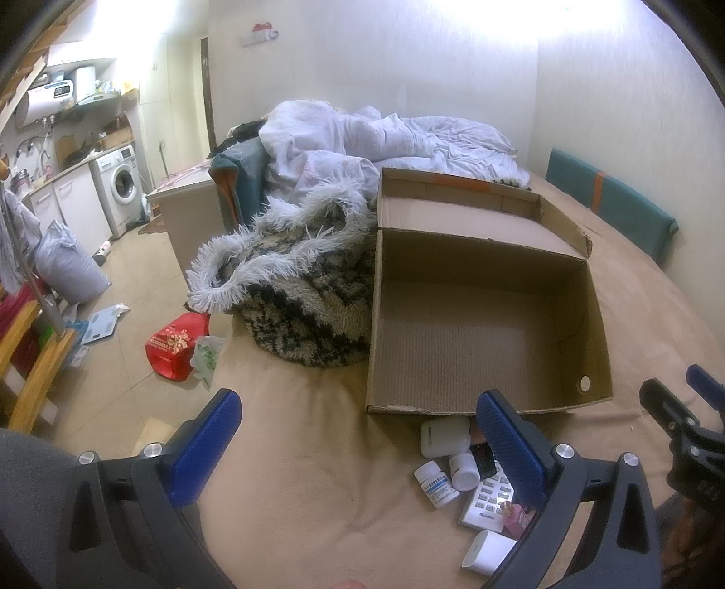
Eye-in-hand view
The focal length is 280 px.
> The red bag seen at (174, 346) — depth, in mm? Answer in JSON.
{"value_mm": 831}
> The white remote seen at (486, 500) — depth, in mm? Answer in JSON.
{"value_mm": 203}
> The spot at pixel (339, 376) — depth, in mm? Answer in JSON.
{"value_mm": 334}
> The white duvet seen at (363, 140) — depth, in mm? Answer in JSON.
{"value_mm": 832}
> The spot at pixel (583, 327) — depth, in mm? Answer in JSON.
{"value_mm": 280}
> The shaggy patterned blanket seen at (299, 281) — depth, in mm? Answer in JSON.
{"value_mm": 344}
